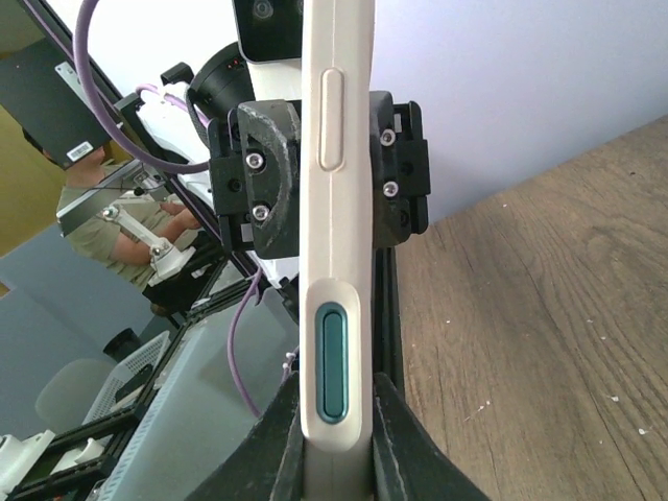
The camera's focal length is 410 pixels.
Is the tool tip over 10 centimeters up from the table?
yes
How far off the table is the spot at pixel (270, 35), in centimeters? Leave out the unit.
37.8
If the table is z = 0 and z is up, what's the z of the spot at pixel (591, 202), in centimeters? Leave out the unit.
0.0
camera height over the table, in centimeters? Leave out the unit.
36.2
